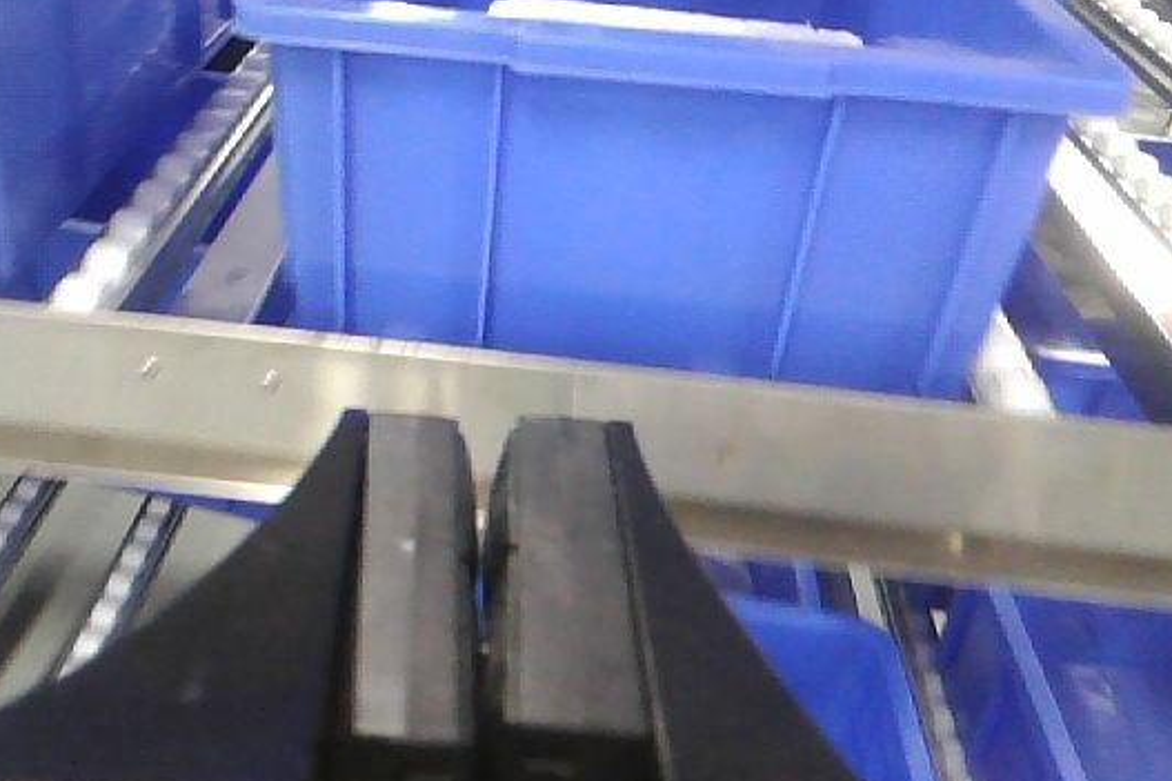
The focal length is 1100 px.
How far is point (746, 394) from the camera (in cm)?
48.6
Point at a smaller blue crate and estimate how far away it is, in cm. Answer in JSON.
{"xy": [1073, 688], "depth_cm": 93.8}
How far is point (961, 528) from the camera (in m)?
0.505
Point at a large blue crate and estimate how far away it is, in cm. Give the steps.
Position in the image: (757, 203)
Edge pixels: (274, 53), (1057, 138)
Span in the image = sqrt((1057 - 274)**2 + (138 - 53)**2) = 788 px
Physical span ~ 31.3 cm
Distance from the camera = focal length * physical span / span in the image = 1100 * 31.3 / 788 = 43.7 cm
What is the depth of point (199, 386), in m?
0.508
